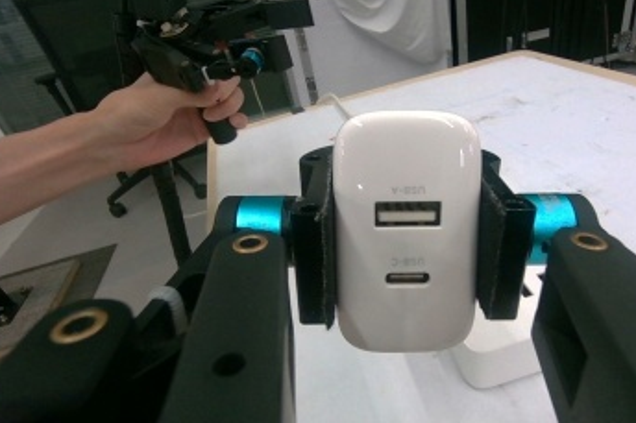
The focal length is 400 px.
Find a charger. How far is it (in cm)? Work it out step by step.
Location: (407, 224)
Edge pixels: (406, 111), (406, 351)
Size in pixels = 351 - 111 = 240 px
True size ≈ 5.7 cm
Distance from the camera = focal length * true size / size in pixels = 400 * 5.7 / 240 = 9.5 cm
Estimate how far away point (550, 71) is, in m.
0.578
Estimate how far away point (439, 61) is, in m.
1.928
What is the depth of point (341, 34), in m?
1.837
